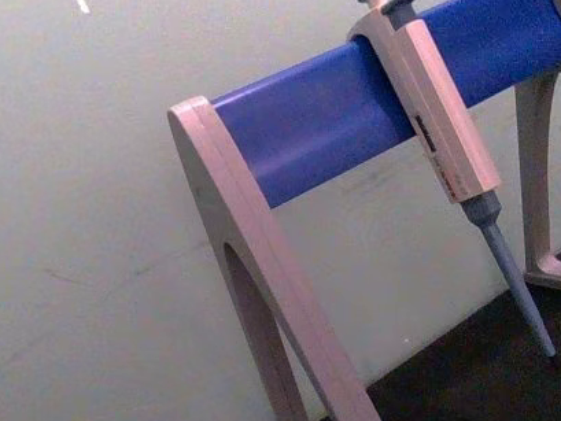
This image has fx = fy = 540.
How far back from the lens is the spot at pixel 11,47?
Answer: Estimated at 12.9 in.
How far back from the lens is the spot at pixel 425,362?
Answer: Estimated at 14.7 in.
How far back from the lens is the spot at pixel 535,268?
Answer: Estimated at 14.8 in.
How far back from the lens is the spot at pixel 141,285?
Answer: Estimated at 15.0 in.
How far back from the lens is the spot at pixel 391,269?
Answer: Estimated at 17.8 in.
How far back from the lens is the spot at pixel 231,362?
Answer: Estimated at 16.4 in.
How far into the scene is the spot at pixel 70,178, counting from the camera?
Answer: Roughly 13.9 in from the viewpoint.
